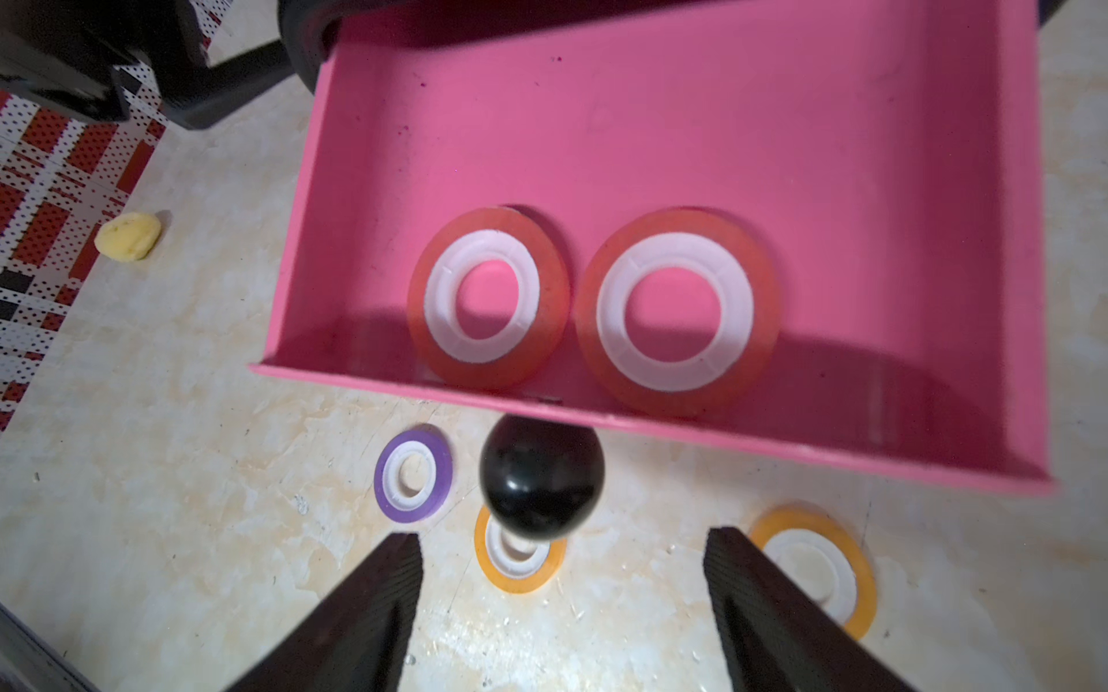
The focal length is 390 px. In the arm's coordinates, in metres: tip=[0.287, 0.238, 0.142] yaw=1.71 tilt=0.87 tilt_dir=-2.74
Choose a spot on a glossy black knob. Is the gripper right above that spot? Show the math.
Glossy black knob: pixel (540, 459)
Spot straight below the gripper: (629, 528)
Gap right in the picture ~ 0.000 m
Gap up in the picture ~ 0.021 m
Picture right, in the arm's axes = (cos(yaw), sin(yaw)) = (cos(1.71), sin(1.71)) = (-0.139, 0.990)
Picture up, in the arm's axes = (-sin(yaw), cos(yaw)) = (-0.990, -0.139)
Move = gap right * picture right + gap up * picture up = 0.000 * (-0.139, 0.990) + 0.021 * (-0.990, -0.139) = (-0.021, -0.003) m
New position = tip + move = (0.287, 0.238) + (-0.021, -0.003) = (0.266, 0.235) m
Length of the move = sqrt((-0.021)**2 + (-0.003)**2) = 0.021 m
Lined up (within 0.02 m)? 0.021 >= 0.02, so no
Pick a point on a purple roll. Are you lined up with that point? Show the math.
Purple roll: pixel (405, 508)
Spot straight below the gripper: (629, 528)
Gap right in the picture ~ -0.143 m
Gap up in the picture ~ 0.007 m
Picture right, in the arm's axes = (cos(yaw), sin(yaw)) = (cos(1.71), sin(1.71)) = (-0.139, 0.990)
Picture up, in the arm's axes = (-sin(yaw), cos(yaw)) = (-0.990, -0.139)
Move = gap right * picture right + gap up * picture up = -0.143 * (-0.139, 0.990) + 0.007 * (-0.990, -0.139) = (0.013, -0.143) m
New position = tip + move = (0.287, 0.238) + (0.013, -0.143) = (0.300, 0.095) m
Length of the move = sqrt(0.013**2 + (-0.143)**2) = 0.144 m
Lined up (within 0.02 m)? 0.144 >= 0.02, so no
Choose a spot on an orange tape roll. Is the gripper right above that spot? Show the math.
Orange tape roll: pixel (494, 234)
Spot straight below the gripper: (629, 528)
Gap right in the picture ~ -0.019 m
Gap up in the picture ~ 0.086 m
Picture right, in the arm's axes = (cos(yaw), sin(yaw)) = (cos(1.71), sin(1.71)) = (-0.139, 0.990)
Picture up, in the arm's axes = (-sin(yaw), cos(yaw)) = (-0.990, -0.139)
Move = gap right * picture right + gap up * picture up = -0.019 * (-0.139, 0.990) + 0.086 * (-0.990, -0.139) = (-0.082, -0.031) m
New position = tip + move = (0.287, 0.238) + (-0.082, -0.031) = (0.205, 0.207) m
Length of the move = sqrt((-0.082)**2 + (-0.031)**2) = 0.088 m
Lined up (within 0.02 m)? 0.088 >= 0.02, so no
